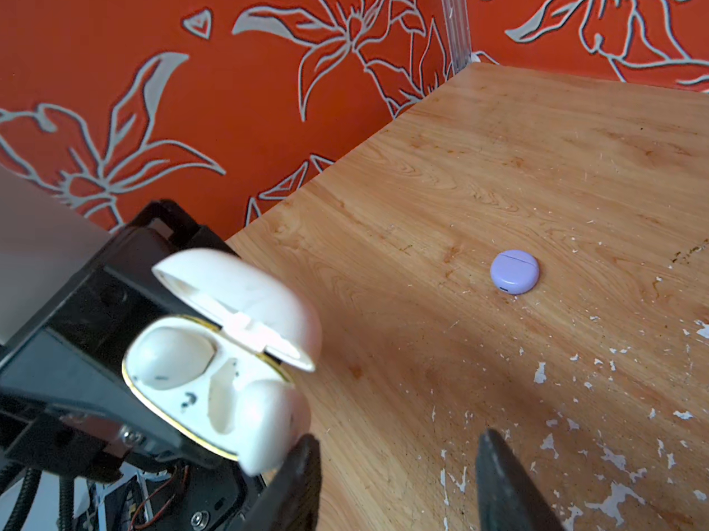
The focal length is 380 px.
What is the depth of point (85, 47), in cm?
46.5
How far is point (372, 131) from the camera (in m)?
0.797
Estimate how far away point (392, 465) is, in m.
0.311
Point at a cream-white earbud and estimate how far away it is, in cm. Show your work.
Position in the image: (272, 415)
Edge pixels: (233, 427), (309, 427)
Size in the image = 309 - 233 = 76 px
Real size ≈ 1.8 cm
Distance from the camera = focal length * real size / size in the image = 380 * 1.8 / 76 = 9.0 cm
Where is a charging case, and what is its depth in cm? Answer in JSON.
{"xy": [197, 368], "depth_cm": 10.0}
